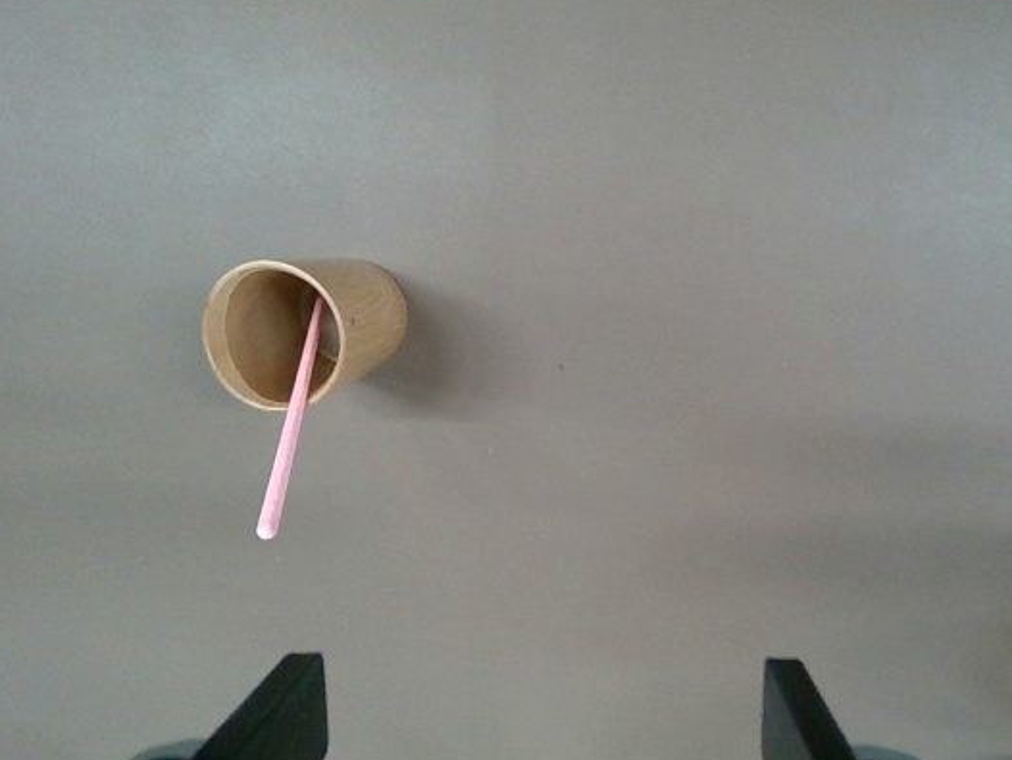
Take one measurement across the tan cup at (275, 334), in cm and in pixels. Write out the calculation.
Physical size: about 12.6 cm
Edge pixels: (202, 334), (403, 334)
Size in pixels = 403 - 202 = 201 px
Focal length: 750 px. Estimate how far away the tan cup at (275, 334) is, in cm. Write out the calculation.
Distance = focal length * physical size / size in pixels = 750 * 12.6 / 201 = 47.0 cm
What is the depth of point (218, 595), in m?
0.57
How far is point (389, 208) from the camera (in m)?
0.51
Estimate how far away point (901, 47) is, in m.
0.48
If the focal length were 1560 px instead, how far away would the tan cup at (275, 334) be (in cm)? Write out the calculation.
Distance = focal length * physical size / size in pixels = 1560 * 12.6 / 201 = 97.8 cm
